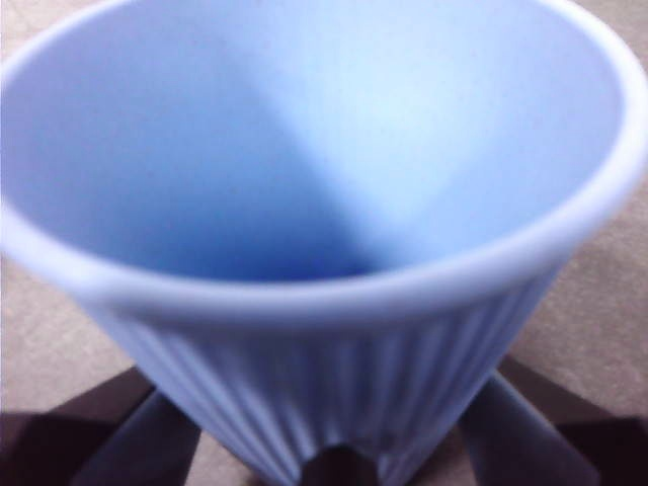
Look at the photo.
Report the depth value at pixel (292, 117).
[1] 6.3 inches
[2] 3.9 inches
[2]
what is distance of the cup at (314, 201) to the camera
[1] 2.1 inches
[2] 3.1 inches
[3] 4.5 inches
[3]
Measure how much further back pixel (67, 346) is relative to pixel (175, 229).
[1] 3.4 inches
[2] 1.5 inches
[1]
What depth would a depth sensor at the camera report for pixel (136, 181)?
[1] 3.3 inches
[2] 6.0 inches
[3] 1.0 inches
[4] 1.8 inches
[1]
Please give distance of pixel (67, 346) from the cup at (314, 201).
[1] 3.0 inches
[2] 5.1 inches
[2]
